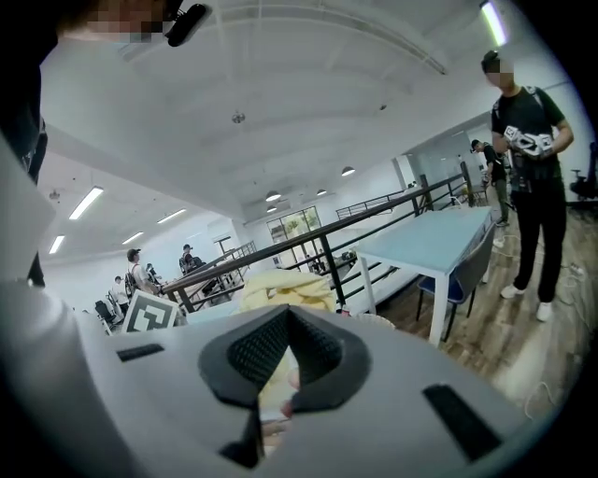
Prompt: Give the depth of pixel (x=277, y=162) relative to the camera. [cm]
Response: 495.9 cm.

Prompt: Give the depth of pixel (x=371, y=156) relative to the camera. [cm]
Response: 454.2 cm.

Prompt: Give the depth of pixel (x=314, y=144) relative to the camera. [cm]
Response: 442.8 cm.

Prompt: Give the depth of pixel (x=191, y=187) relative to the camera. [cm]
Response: 200.9 cm.

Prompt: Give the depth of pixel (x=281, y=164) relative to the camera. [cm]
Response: 521.6 cm.

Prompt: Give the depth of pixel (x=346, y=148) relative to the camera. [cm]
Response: 525.3 cm.

